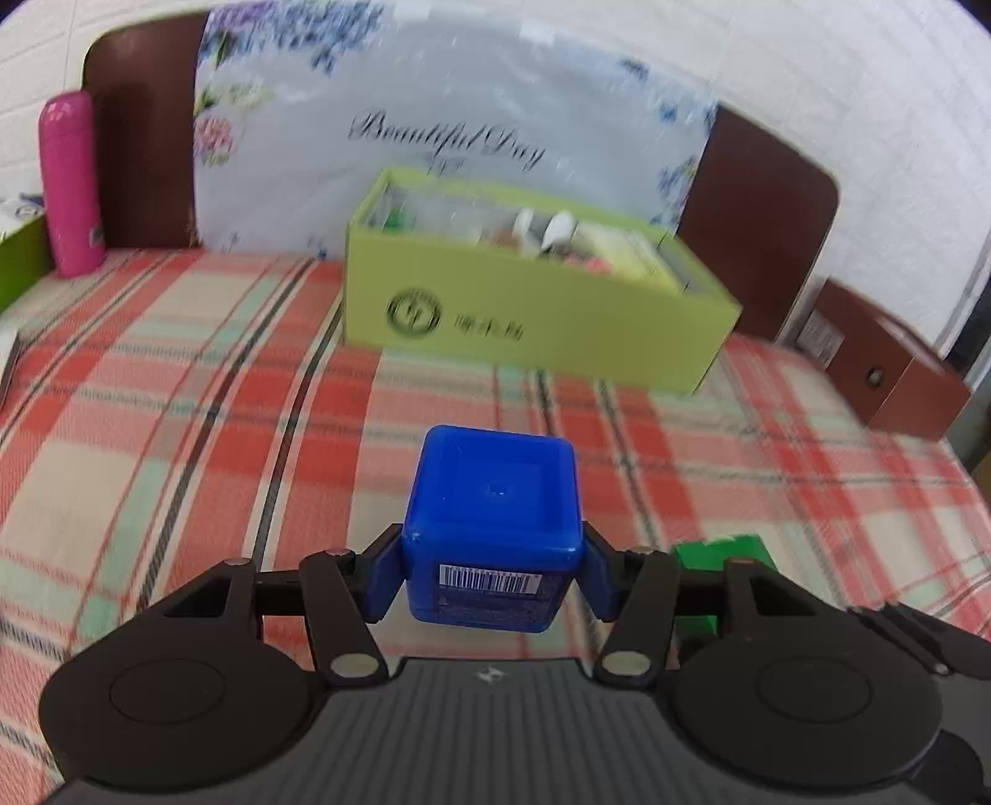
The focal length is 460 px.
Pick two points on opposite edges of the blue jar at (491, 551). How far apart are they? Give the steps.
Actual span: about 6.6 cm
Edge pixels: (483, 628), (505, 432)
Apparent span = sqrt((505 - 483)^2 + (628 - 432)^2) = 197 px
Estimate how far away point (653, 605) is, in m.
0.078
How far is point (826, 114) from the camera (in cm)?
33.4
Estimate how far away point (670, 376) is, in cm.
34.2
